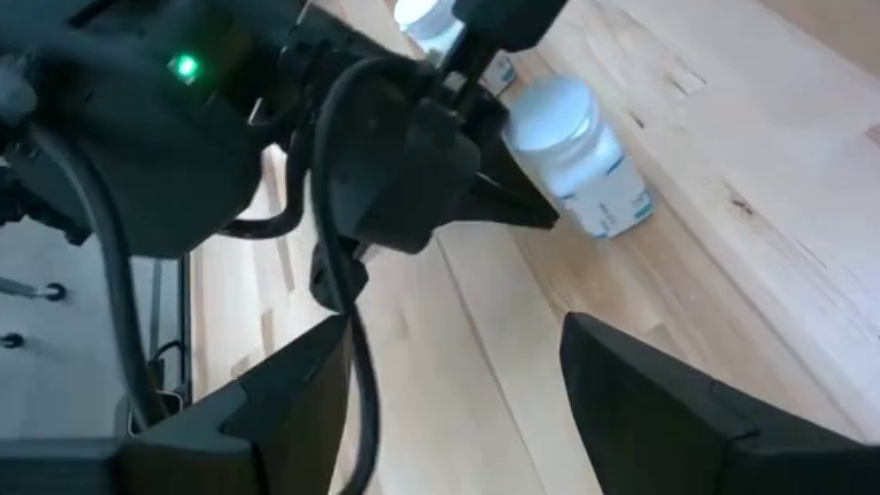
[request] How far in front of the tool tip does the tiny bottle at (423,10) sit along the approach axis, ignoring sideways offset? Report lengths in mm. Return JSON.
[reply] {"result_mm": 252}
[request] Depth reading at the chunky white bottle at (561,140)? Report lengths in mm. Return JSON.
[reply] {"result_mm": 215}
[request] sideways move needed to align with the chunky white bottle at (561,140)? Report lengths in mm. Return JSON. Count left as positive.
[reply] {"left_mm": -53}
[request] Is the tiny bottle at (423,10) within 40 millimetres of the gripper's line of approach? Return JSON.
[reply] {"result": false}
